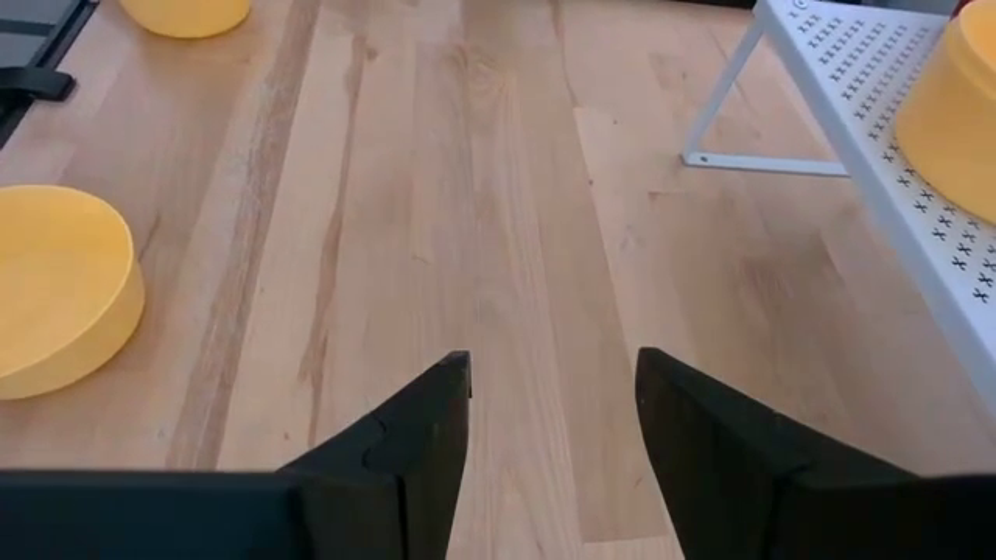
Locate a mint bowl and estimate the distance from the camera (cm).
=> I can't see the mint bowl here.
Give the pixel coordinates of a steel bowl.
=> The camera can't see the steel bowl from here.
Which way is the yellow bowl @ <63, 288> from the fingertips, left or right, and how far? Answer in a sentence.
=> Lining my fingers up with the yellow bowl @ <63, 288> takes a sideways move of 26.2 cm to the left.
